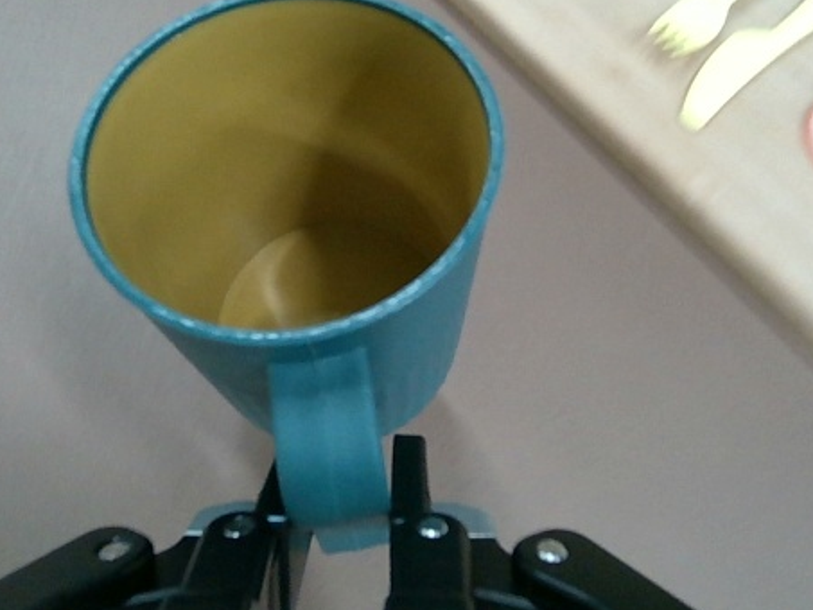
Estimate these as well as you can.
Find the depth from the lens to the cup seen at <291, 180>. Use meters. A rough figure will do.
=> 0.20 m
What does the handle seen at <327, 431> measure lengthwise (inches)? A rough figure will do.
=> 1 in
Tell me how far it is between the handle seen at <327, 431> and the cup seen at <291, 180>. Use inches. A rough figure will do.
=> 4 in
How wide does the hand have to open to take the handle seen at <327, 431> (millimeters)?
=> 18 mm
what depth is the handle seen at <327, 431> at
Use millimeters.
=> 116 mm
